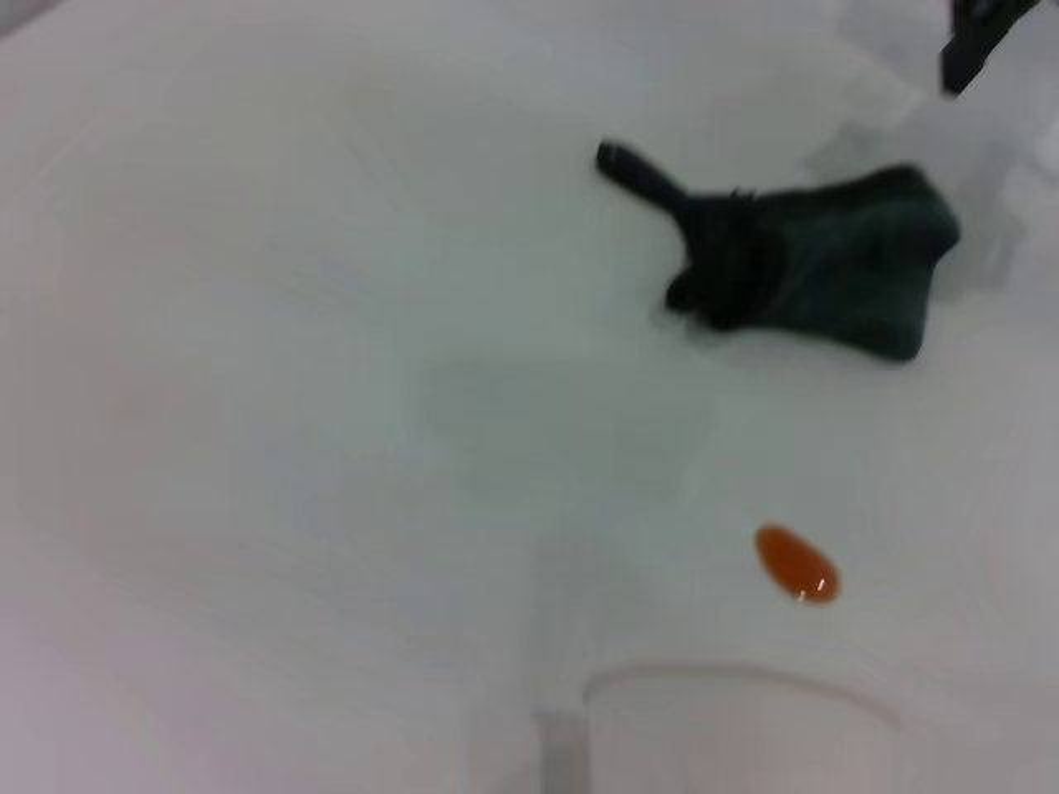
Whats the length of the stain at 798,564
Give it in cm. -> around 3.1 centimeters
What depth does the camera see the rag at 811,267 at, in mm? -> around 371 millimeters
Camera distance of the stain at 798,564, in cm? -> around 32.3 centimeters
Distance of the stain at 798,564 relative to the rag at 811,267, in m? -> around 0.114 meters
